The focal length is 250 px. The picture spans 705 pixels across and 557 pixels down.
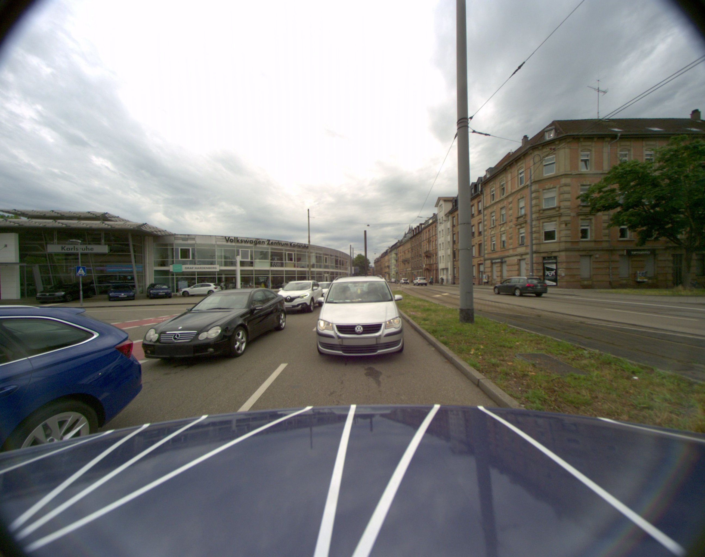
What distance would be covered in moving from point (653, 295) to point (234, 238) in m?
39.2

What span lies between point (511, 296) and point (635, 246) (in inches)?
462

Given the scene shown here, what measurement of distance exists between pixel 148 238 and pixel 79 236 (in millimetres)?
7589

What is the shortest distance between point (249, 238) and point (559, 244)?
117 ft

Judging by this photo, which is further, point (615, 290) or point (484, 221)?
point (484, 221)

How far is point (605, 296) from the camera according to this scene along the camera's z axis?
1805 centimetres

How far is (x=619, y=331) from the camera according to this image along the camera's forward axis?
23.2ft

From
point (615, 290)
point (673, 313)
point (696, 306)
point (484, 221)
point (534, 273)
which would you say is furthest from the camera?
point (484, 221)

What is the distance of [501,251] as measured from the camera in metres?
33.3

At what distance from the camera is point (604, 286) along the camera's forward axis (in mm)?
25057

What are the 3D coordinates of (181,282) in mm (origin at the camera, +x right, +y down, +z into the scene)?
(-20559, 98, 29569)

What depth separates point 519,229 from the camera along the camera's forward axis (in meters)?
29.5

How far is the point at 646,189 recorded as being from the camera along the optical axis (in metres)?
16.6

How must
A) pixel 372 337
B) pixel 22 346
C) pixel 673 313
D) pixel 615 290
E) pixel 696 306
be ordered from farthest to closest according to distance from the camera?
pixel 615 290, pixel 696 306, pixel 673 313, pixel 372 337, pixel 22 346

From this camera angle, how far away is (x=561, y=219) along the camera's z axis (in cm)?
2531

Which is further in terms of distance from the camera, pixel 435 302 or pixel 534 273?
pixel 534 273

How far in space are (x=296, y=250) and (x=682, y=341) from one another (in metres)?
36.8

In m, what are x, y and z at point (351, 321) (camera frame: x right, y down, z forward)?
(-0.04, 0.76, 4.64)

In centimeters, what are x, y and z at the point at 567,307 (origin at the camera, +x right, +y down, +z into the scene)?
(1109, 134, 1284)

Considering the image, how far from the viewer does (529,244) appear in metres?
27.8

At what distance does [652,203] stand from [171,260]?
44348 millimetres

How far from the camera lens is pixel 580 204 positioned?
2507 centimetres

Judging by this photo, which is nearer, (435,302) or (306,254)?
(435,302)
